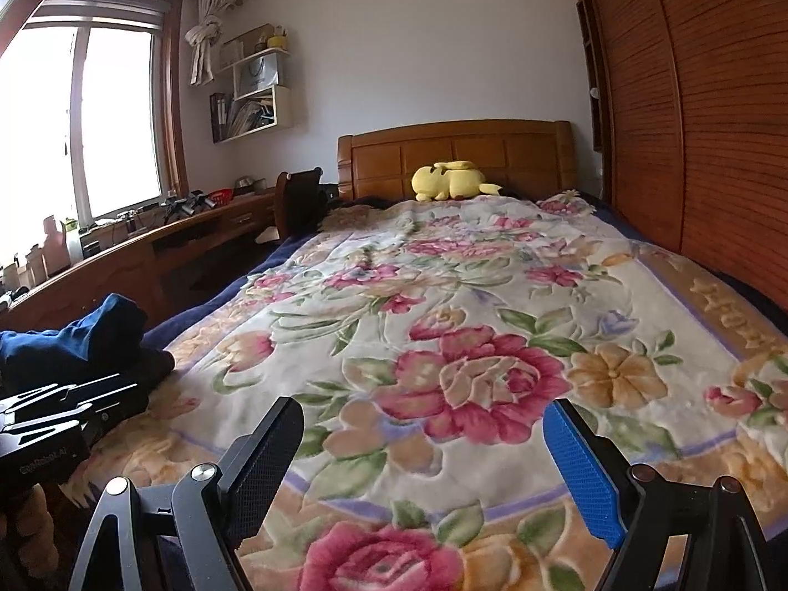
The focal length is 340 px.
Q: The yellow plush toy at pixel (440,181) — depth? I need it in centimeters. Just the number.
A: 167.8
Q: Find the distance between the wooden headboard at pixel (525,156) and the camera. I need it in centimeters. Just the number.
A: 178.7
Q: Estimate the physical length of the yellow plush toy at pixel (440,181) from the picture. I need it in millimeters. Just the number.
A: 381
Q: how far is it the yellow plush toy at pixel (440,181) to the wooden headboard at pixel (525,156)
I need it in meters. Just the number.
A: 0.564
